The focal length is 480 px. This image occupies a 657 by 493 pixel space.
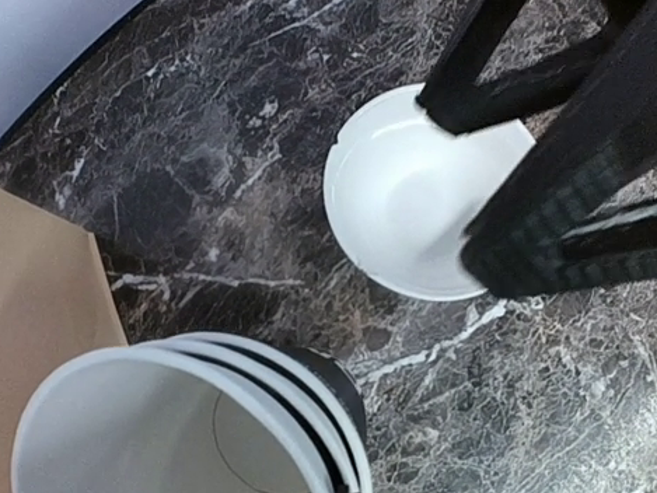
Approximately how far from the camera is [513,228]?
71mm

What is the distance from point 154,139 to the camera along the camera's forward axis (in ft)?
1.098

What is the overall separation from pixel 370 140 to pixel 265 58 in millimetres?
133

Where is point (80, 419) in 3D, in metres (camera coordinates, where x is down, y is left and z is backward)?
(0.045, 0.065, -0.108)

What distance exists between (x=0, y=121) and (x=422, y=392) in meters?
0.423

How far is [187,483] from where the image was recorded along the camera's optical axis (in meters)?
0.149

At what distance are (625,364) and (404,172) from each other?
187 millimetres

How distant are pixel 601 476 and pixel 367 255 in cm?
20.7

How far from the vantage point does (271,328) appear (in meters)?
0.293

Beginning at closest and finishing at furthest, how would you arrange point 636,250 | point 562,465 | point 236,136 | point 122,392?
point 636,250, point 122,392, point 562,465, point 236,136

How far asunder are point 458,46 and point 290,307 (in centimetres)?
21.0

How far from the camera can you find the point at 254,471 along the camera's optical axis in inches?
6.63

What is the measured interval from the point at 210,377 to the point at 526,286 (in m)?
0.061

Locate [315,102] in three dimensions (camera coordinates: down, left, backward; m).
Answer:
(-0.100, 0.009, -0.324)

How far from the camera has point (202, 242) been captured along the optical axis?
0.311 m

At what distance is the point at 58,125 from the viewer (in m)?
0.352

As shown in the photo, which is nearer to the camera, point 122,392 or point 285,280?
point 122,392

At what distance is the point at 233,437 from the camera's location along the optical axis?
6.73 inches

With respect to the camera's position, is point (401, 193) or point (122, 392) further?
point (401, 193)

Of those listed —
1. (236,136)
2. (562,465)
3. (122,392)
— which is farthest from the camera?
(236,136)

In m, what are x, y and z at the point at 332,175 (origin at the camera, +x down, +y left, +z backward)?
(-0.036, -0.002, -0.244)

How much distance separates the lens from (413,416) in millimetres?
270

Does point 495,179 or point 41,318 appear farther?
point 495,179
